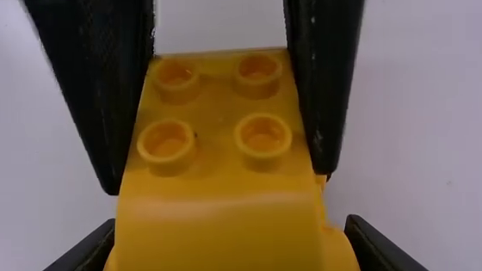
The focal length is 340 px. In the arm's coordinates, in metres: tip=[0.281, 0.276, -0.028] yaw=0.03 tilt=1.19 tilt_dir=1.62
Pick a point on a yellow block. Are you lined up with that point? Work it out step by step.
Yellow block: pixel (219, 247)
Where the gripper would land if lowered straight down: (235, 236)
Gap right in the picture: about -0.001 m
Gap up in the picture: about -0.016 m
Picture right, in the arm's axes = (cos(yaw), sin(yaw)) = (cos(0.03), sin(0.03)) = (1.000, 0.030)
Picture up, in the arm's axes = (-sin(yaw), cos(yaw)) = (-0.030, 1.000)
Move = gap right * picture right + gap up * picture up = -0.001 * (1.000, 0.030) + (-0.016) * (-0.030, 1.000) = (-0.001, -0.016) m
Goal = tip + move = (0.281, 0.276) + (-0.001, -0.016) = (0.280, 0.260) m
Length of the move = sqrt((-0.001)^2 + (-0.016)^2) = 0.016 m
Lined up (within 0.02 m)? 0.016 < 0.02, so yes
